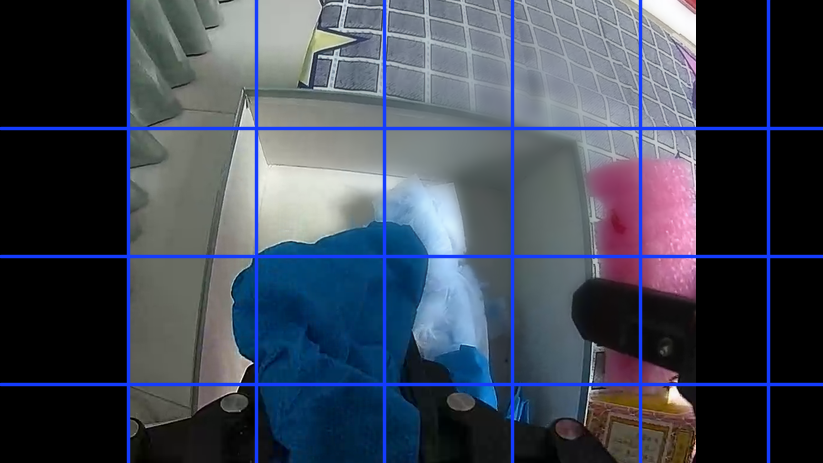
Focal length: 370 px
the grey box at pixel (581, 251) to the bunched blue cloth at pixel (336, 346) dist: 172mm.
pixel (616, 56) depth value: 401mm.
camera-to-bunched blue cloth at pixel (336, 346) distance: 72mm.
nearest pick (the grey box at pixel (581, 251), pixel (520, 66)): The grey box at pixel (581, 251).
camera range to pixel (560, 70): 359mm.
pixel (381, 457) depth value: 65mm.
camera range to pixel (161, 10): 574mm.
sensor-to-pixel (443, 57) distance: 324mm.
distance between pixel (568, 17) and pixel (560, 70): 118mm.
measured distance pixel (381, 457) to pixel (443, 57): 337mm.
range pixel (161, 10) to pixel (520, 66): 776mm.
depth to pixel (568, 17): 395mm.
